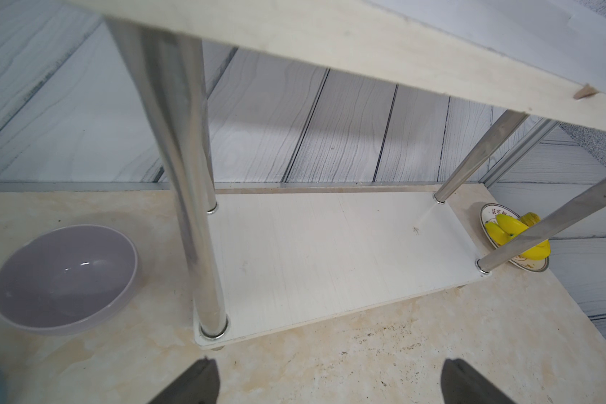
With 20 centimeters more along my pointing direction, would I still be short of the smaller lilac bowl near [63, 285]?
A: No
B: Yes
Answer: A: No
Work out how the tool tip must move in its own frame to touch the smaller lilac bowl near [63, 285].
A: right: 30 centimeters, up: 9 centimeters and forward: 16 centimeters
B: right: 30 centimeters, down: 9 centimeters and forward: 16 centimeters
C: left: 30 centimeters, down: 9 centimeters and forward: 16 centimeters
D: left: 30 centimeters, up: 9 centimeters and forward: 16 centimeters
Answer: C: left: 30 centimeters, down: 9 centimeters and forward: 16 centimeters
